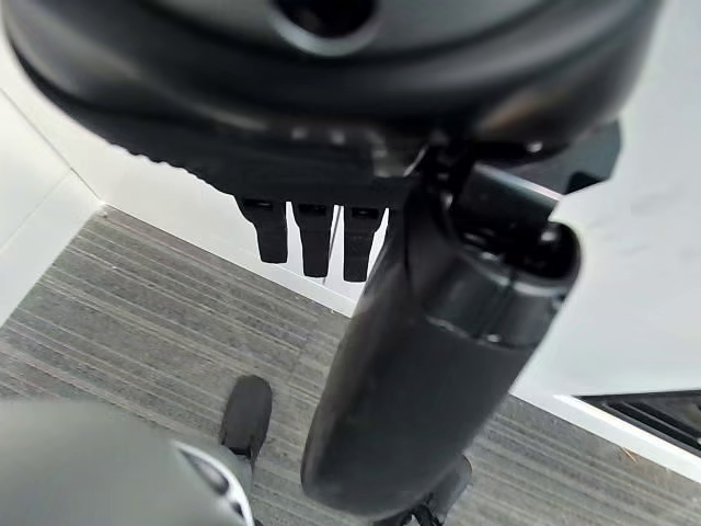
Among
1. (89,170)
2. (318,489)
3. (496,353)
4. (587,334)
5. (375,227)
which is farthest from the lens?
(89,170)

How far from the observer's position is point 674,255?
0.608 ft

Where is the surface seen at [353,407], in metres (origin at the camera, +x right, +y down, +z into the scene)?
(-0.003, 0.027, 0.069)

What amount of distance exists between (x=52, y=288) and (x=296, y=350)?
42.6cm

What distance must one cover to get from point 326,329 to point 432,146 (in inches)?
23.88

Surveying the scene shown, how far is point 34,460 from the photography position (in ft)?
0.393

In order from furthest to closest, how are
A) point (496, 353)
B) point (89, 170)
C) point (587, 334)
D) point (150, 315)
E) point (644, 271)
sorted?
1. point (150, 315)
2. point (89, 170)
3. point (587, 334)
4. point (644, 271)
5. point (496, 353)

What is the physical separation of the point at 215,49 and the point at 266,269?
587 millimetres

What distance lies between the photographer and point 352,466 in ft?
0.267

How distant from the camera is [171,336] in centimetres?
58.3

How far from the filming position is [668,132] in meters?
0.130

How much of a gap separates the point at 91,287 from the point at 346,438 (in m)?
0.691

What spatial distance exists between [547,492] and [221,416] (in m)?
0.612

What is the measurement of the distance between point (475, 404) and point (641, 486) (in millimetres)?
888

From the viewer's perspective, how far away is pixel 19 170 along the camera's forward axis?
1.514ft

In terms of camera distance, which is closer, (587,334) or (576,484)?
(587,334)

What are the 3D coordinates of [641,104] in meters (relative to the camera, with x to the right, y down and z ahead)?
(0.103, -0.064, 0.123)

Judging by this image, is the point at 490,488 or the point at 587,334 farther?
the point at 490,488

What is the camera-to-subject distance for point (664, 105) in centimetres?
12.2

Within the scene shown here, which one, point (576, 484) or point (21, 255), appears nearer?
point (21, 255)

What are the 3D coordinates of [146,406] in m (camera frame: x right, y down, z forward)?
(-0.360, 0.213, 0.547)

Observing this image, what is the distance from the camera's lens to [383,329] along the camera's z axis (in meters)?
0.059

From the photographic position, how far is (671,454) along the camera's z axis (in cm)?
60.9
